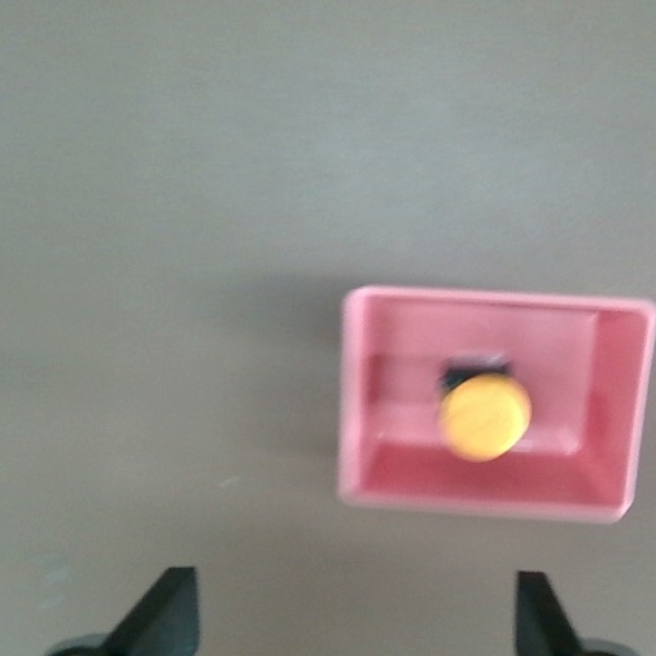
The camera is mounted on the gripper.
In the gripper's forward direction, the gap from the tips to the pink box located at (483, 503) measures 5.7 inches.
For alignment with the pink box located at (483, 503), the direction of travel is right.
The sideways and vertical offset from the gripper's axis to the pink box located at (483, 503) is 2.1 inches right and 1.0 inches down.
